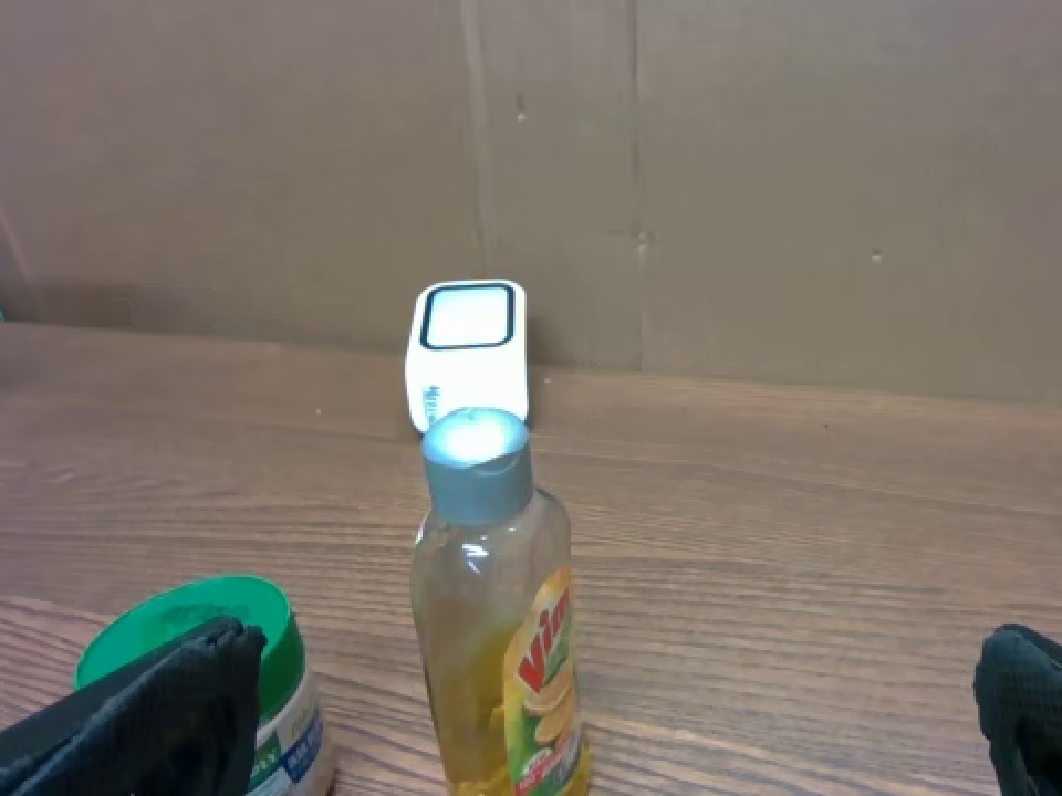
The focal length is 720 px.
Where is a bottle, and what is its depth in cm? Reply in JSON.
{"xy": [492, 573], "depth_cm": 21.2}
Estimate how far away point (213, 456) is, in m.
0.531
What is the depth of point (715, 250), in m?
0.599
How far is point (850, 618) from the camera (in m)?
0.365
